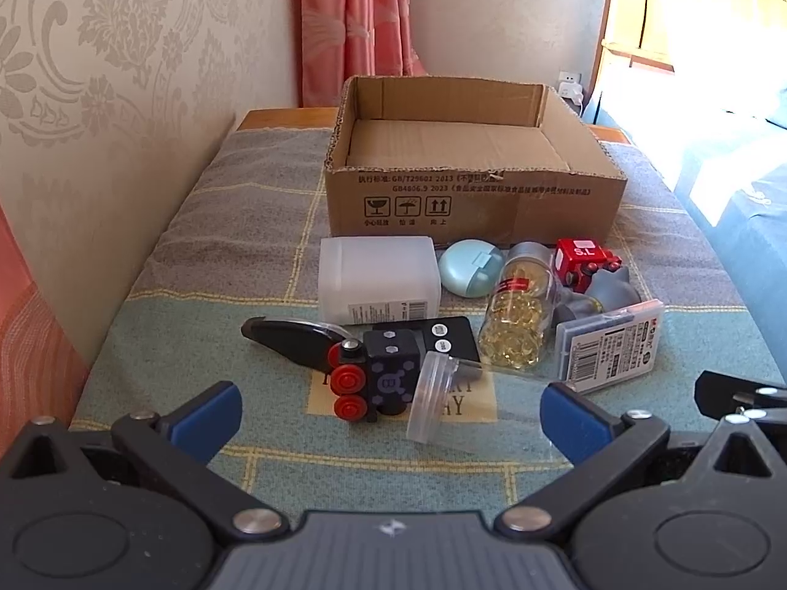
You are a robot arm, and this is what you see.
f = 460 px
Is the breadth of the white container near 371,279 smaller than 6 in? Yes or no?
Yes

